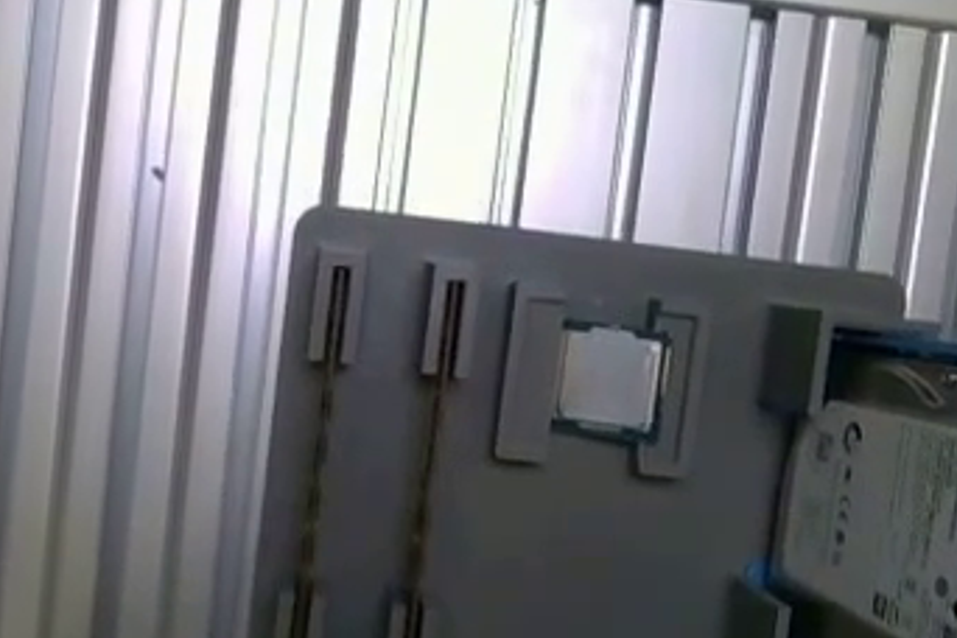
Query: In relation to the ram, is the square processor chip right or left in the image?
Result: right
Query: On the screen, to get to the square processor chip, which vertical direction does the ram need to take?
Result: up
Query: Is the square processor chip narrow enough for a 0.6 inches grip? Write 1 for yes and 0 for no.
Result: 0
